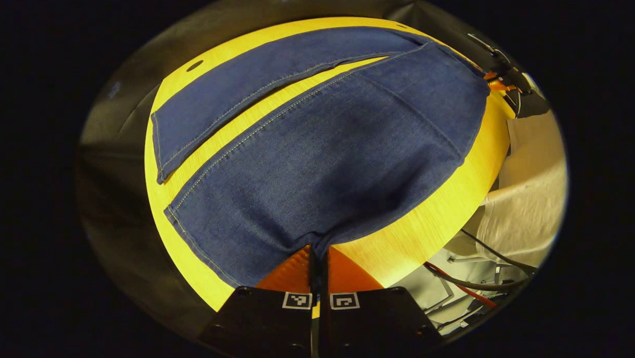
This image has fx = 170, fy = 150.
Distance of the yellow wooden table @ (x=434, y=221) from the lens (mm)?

126 millimeters or so.

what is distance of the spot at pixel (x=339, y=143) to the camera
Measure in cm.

It's about 14.4 centimeters away.

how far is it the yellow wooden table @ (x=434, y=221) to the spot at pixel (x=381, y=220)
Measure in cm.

Approximately 6.0 centimeters.

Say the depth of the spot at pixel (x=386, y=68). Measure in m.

Roughly 0.161 meters.

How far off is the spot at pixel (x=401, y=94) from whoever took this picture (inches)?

Depth: 5.9 inches.

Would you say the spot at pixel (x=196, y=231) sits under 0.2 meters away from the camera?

Yes.

